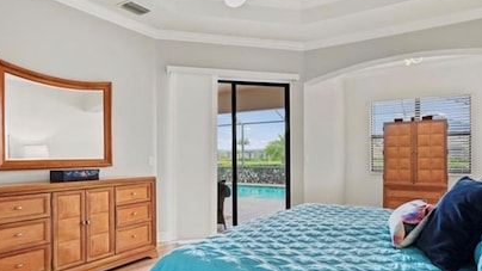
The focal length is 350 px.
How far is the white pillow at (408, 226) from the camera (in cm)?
181.2
